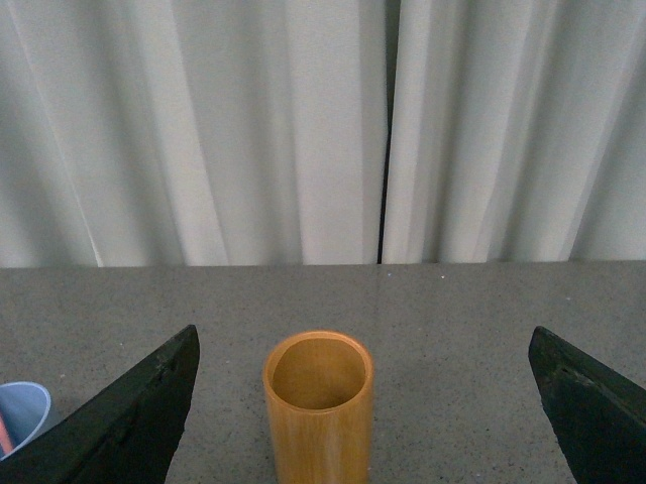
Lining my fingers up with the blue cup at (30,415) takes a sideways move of 0.253 m left.
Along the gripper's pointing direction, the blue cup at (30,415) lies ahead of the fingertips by 0.141 m.
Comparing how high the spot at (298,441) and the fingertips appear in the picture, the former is lower.
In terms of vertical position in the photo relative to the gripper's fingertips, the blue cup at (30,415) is further down.
